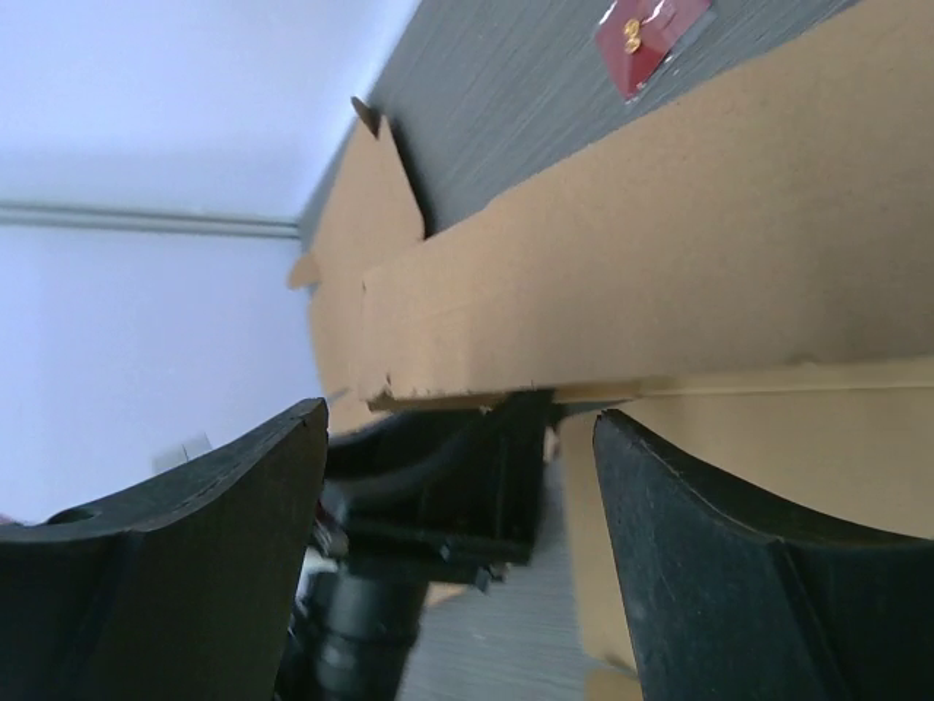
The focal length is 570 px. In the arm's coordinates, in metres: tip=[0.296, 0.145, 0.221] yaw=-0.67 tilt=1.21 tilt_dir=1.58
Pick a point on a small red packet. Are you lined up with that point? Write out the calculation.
Small red packet: pixel (639, 32)
Where the gripper would land, going straight down: (851, 379)
Error right in the picture ~ -0.119 m
Error up in the picture ~ 0.198 m
Picture right, in the arm's axes = (cos(yaw), sin(yaw)) = (cos(-0.67), sin(-0.67)) = (0.784, -0.621)
Picture up, in the arm's axes = (-sin(yaw), cos(yaw)) = (0.621, 0.784)
Move = error right * picture right + error up * picture up = -0.119 * (0.784, -0.621) + 0.198 * (0.621, 0.784) = (0.030, 0.229) m
New position = tip + move = (0.296, 0.145) + (0.030, 0.229) = (0.326, 0.374) m
Distance to move = sqrt(0.030**2 + 0.229**2) = 0.231 m
Lined up (within 0.02 m)? 0.231 >= 0.02, so no
